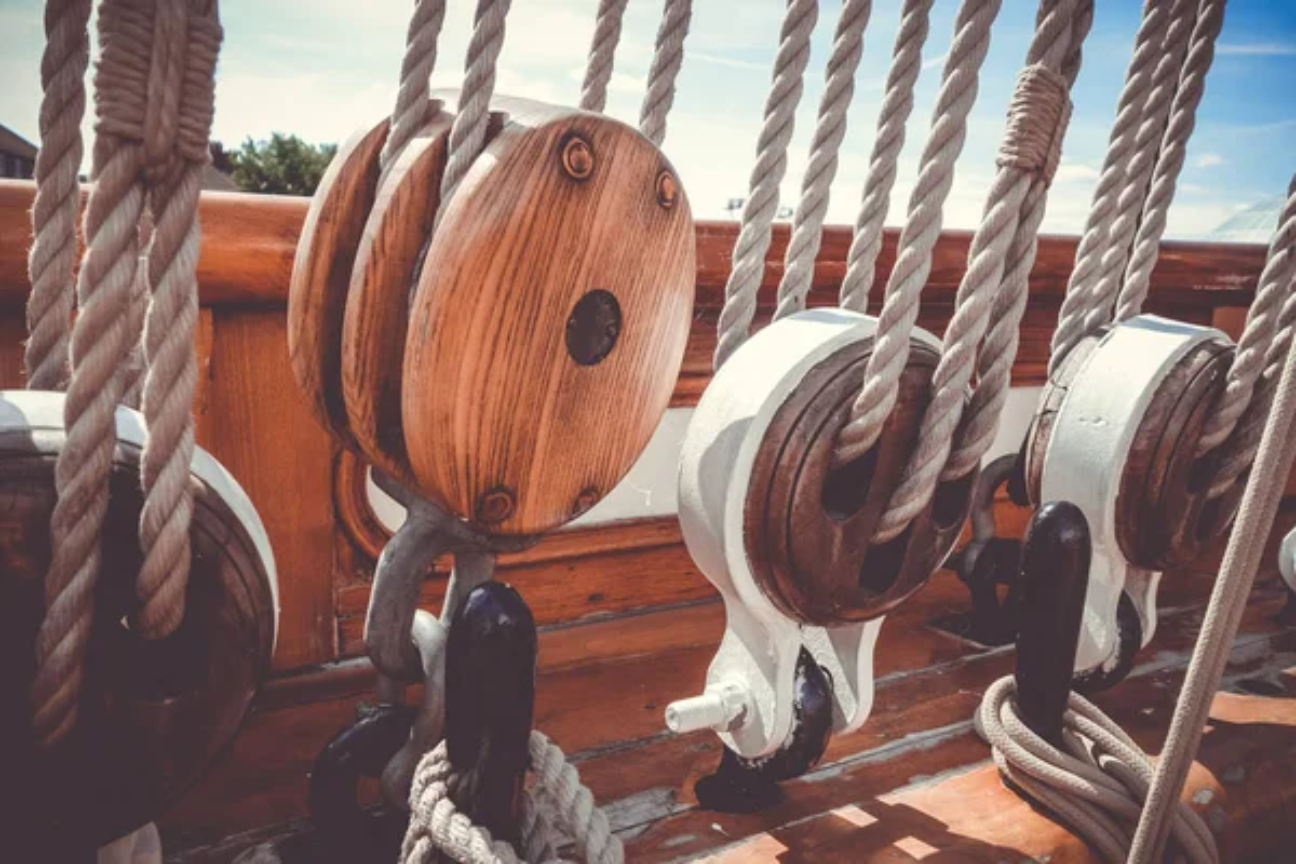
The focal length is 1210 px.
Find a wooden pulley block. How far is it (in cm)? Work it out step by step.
Position in the image: (497, 312)
Endpoints: (402, 480), (605, 117)
Span in pixels = sqrt((605 - 402)^2 + (480 - 117)^2) = 416 px
Physical span: about 24.8 cm
Depth = focal length * physical span / span in pixels = 1210 * 24.8 / 416 = 72.1 cm
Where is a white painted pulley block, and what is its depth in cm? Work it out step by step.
Position in the image: (731, 534)
Endpoints: (757, 754), (774, 322)
Span in pixels = sqrt((774 - 757)^2 + (754 - 322)^2) = 432 px
Physical span: about 29.0 cm
Depth = focal length * physical span / span in pixels = 1210 * 29.0 / 432 = 81.2 cm
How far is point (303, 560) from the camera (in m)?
1.060
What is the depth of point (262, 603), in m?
0.663
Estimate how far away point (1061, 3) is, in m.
0.799
